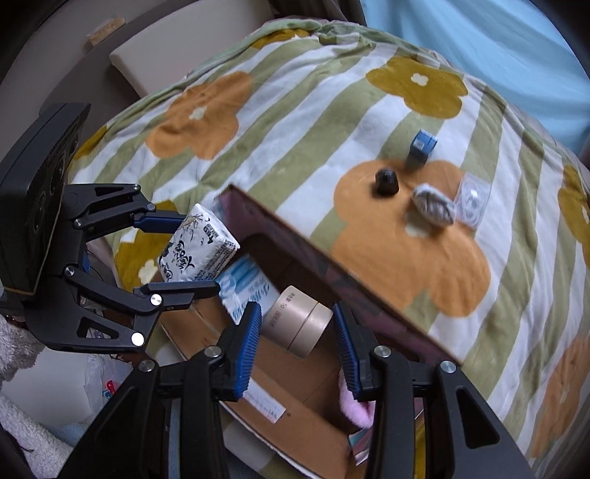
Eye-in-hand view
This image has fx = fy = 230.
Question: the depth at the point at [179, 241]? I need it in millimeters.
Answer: 152

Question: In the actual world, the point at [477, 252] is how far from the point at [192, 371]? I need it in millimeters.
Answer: 356

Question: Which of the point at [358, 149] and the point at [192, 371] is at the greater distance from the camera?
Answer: point at [358, 149]

